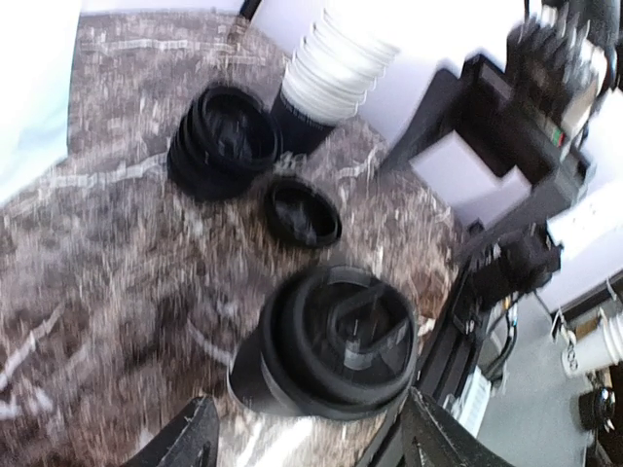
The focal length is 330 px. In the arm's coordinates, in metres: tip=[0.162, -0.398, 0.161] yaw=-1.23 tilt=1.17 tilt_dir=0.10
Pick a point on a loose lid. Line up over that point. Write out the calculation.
Loose lid: at (302, 213)
Going straight down, the gripper lands at: (202, 435)
Offset right in the image ≈ 0.074 m
Offset up in the image ≈ 0.229 m
Image right, in the arm's axes = (cos(yaw), sin(yaw)) = (cos(-1.23), sin(-1.23)) = (0.334, -0.942)
Image up, in the arm's axes = (-sin(yaw), cos(yaw)) = (0.942, 0.334)
Move = offset right · image right + offset up · image up = 0.074 · (0.334, -0.942) + 0.229 · (0.942, 0.334) = (0.240, 0.007) m
Target = tip + move = (0.162, -0.398) + (0.240, 0.007) = (0.402, -0.391) m
Distance to move = √(0.240² + 0.007²) = 0.240 m
Lined up before the move (within 0.02 m)? 0.240 ≥ 0.02, so no
